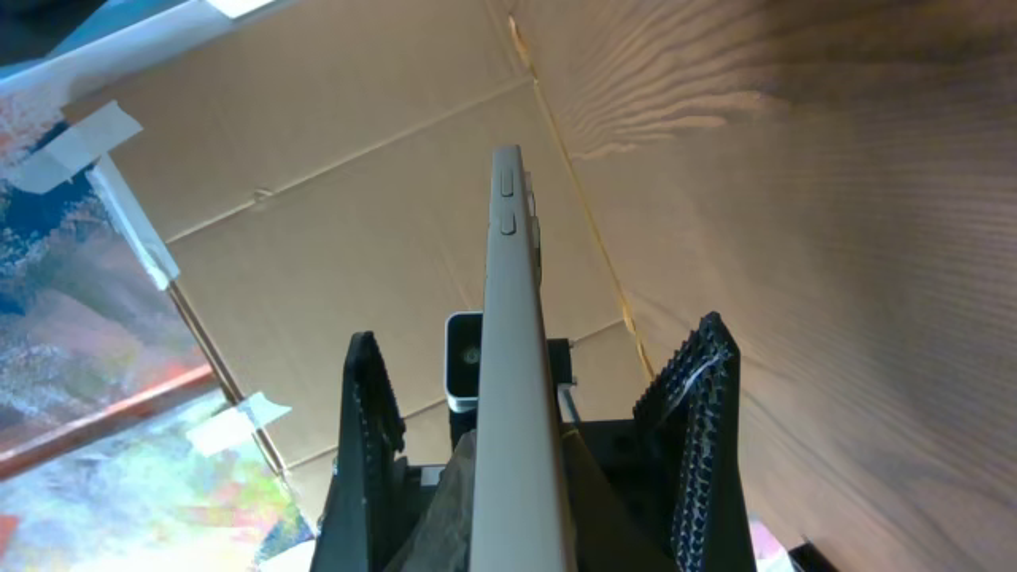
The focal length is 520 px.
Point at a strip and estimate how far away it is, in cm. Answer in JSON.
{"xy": [220, 434], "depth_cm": 76.9}
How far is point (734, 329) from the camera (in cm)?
41.4
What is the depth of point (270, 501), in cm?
79.6
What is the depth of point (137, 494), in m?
0.780
